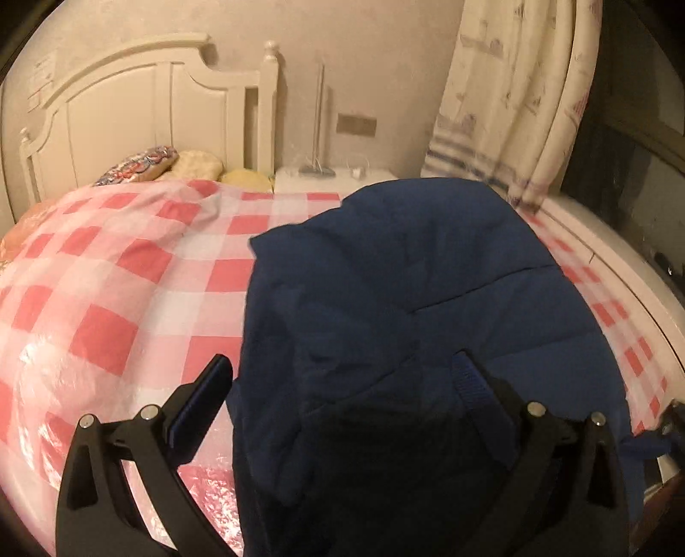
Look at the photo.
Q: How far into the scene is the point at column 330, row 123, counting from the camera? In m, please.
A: Around 0.979 metres
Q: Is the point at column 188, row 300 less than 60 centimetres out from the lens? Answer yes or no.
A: Yes
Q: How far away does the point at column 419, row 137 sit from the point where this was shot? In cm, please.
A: Around 108.0 centimetres
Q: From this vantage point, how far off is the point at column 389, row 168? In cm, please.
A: Around 116.1 centimetres
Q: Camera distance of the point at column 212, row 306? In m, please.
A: Around 0.228 metres
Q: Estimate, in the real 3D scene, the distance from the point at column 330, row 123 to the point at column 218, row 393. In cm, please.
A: Around 114.1 centimetres
